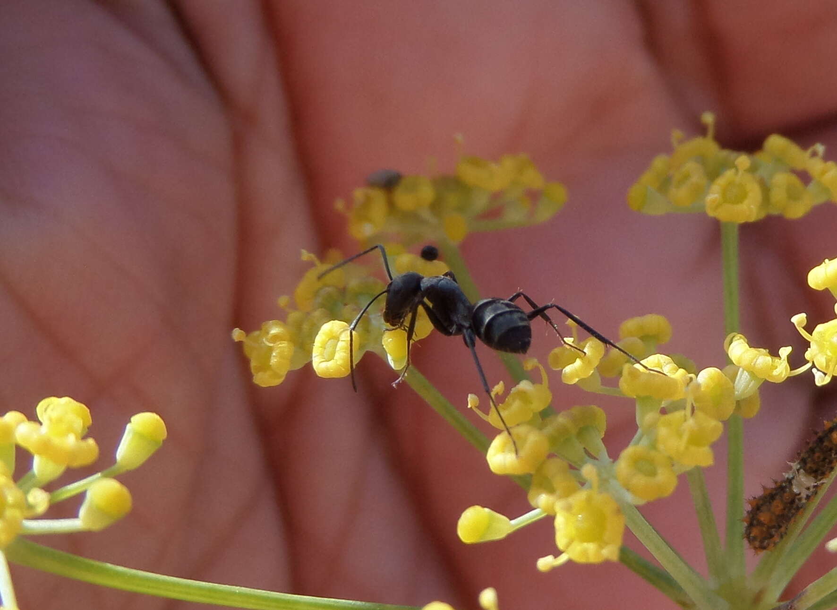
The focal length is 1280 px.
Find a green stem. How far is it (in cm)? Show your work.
Pixel: (733, 421)
Edges: (728, 222), (738, 579)
Span in the image = sqrt((738 - 728)**2 + (579 - 222)**2) = 357 px
True span ~ 1.3 cm
Distance from the camera = focal length * true span / span in the image = 1280 * 1.3 / 357 = 4.7 cm
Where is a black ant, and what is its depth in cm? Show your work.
Pixel: (460, 316)
Edges: (317, 276), (649, 369)
Span in the image = sqrt((649 - 317)**2 + (369 - 276)**2) = 345 px
True span ~ 1.4 cm
Distance from the camera = focal length * true span / span in the image = 1280 * 1.4 / 345 = 5.2 cm
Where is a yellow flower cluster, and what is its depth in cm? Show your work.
Pixel: (581, 434)
Edges: (460, 532), (789, 349)
Span in the image = sqrt((789 - 460)**2 + (532 - 349)**2) = 376 px
True span ~ 1.3 cm
Distance from the camera = focal length * true span / span in the image = 1280 * 1.3 / 376 = 4.4 cm
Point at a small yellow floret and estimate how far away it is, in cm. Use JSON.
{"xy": [58, 438], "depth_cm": 4.1}
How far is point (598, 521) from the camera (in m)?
0.04
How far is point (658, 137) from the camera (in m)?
0.07
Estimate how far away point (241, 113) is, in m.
0.07
